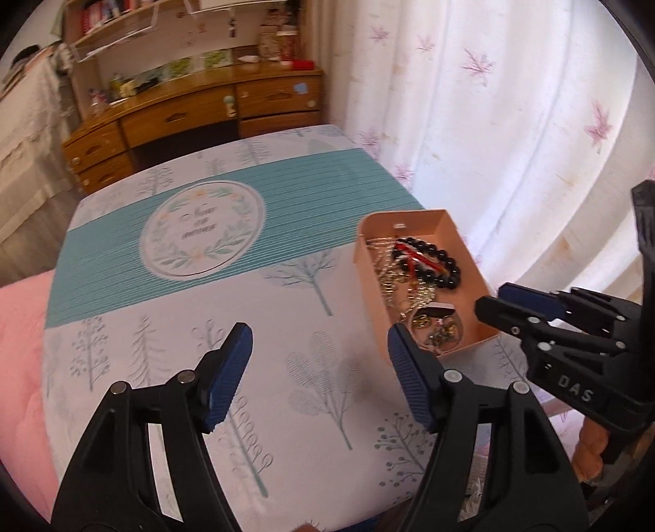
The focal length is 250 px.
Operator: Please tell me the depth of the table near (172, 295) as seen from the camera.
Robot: The depth is 266 millimeters.
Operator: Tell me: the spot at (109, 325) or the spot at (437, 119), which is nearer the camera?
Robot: Pretty sure it's the spot at (109, 325).
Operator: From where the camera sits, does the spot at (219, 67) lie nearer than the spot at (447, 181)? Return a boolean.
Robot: False
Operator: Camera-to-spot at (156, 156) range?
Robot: About 841 millimeters.
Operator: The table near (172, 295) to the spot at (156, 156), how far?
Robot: About 908 millimeters.
